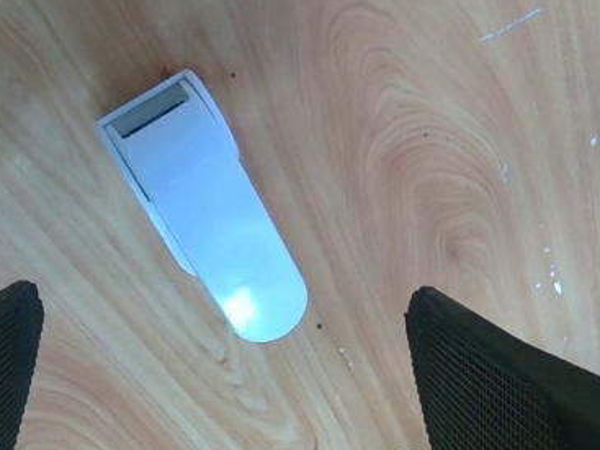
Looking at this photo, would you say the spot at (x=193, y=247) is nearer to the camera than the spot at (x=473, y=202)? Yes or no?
yes

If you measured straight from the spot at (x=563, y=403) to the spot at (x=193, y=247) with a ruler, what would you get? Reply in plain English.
It comes to 0.093 meters.

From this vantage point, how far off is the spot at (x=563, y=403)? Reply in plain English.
0.091 meters from the camera.

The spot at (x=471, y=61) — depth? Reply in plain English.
Its depth is about 0.222 meters.

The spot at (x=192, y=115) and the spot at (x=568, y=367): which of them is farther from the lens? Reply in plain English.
The spot at (x=192, y=115) is further.

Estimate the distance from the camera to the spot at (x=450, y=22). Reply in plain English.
Somewhere near 0.210 meters.

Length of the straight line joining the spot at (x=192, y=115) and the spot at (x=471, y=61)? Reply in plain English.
About 0.104 meters apart.

